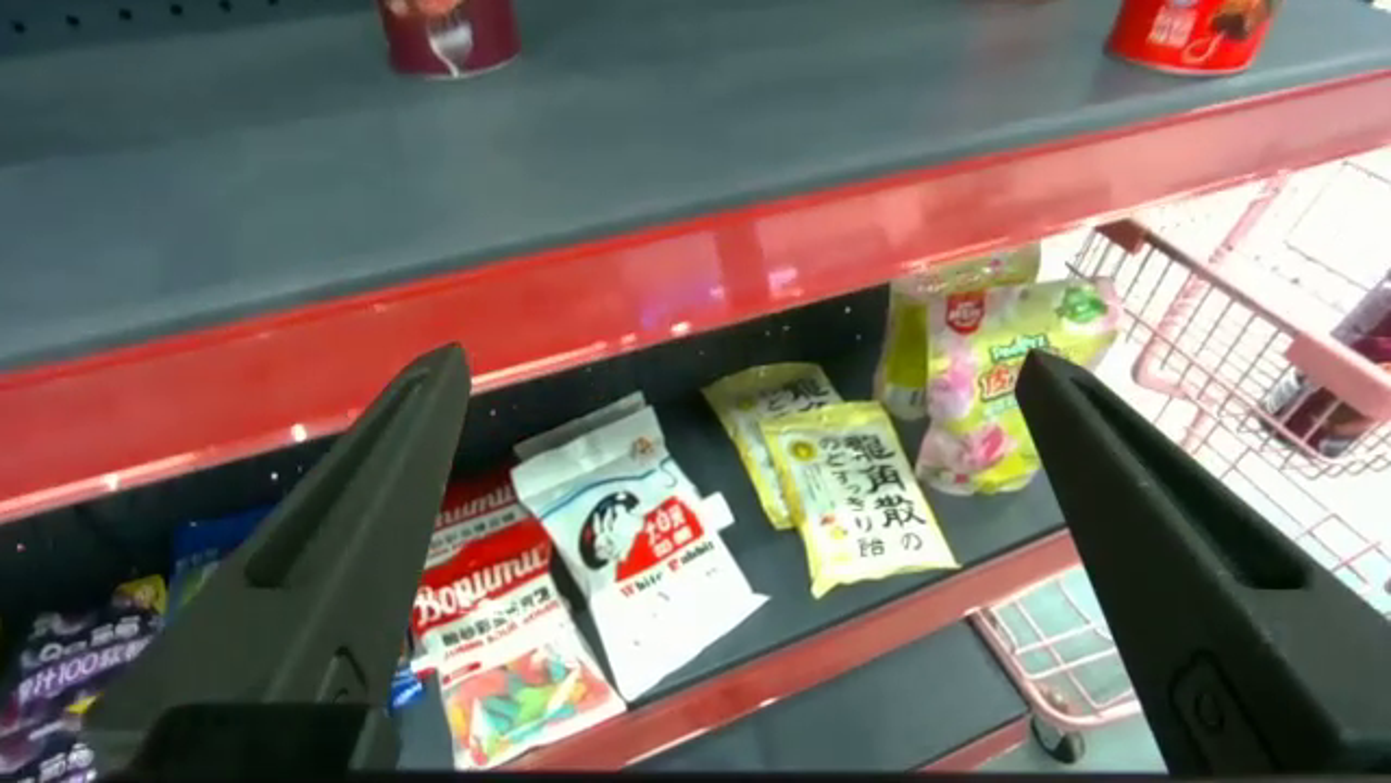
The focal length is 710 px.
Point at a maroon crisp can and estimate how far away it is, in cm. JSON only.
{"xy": [450, 35], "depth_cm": 33.1}
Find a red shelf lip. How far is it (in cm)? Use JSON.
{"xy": [138, 414], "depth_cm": 21.2}
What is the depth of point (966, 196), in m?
0.285
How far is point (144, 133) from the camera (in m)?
0.312
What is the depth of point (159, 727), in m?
0.062
